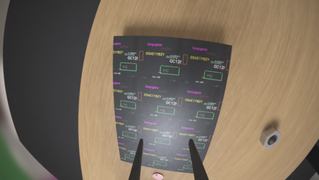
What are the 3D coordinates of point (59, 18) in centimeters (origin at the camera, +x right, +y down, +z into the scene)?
(-121.7, -87.3, 112.0)

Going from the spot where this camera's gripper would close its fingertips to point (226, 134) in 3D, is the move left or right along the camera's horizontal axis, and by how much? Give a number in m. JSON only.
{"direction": "right", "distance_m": 0.112}

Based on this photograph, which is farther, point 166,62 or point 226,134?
point 226,134

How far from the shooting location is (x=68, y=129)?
1.60 m

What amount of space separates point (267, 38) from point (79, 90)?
1.62 metres

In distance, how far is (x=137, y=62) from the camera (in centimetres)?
16.7

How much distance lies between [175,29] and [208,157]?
23.9cm

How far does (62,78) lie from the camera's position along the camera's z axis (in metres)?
1.34

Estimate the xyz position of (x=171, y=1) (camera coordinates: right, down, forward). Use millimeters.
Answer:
(17, -128, 161)

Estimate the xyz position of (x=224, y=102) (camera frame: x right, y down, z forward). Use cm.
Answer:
(10.2, 1.9, 19.1)

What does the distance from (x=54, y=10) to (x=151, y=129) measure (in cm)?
194.1

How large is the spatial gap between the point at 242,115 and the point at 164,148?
0.468 feet

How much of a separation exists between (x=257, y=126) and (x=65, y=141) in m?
2.49

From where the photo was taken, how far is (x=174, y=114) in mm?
179

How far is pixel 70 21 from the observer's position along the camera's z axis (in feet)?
3.64

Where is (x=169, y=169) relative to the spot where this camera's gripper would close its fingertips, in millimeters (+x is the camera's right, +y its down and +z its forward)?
(11, 94, 85)

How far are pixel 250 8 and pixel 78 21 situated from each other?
152.0 centimetres

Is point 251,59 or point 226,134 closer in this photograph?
point 251,59

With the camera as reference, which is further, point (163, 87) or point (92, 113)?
point (92, 113)

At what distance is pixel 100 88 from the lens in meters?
0.22

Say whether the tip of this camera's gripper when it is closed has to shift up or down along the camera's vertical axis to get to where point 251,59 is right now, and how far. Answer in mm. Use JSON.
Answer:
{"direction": "up", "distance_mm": 100}

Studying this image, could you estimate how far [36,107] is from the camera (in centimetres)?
169.1

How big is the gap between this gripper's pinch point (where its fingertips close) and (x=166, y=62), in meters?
0.09

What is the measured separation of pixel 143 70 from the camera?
16.8 centimetres

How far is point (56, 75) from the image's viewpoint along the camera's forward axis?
1356mm

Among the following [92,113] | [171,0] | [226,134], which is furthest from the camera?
[92,113]

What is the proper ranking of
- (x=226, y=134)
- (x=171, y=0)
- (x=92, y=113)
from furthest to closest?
(x=92, y=113)
(x=226, y=134)
(x=171, y=0)
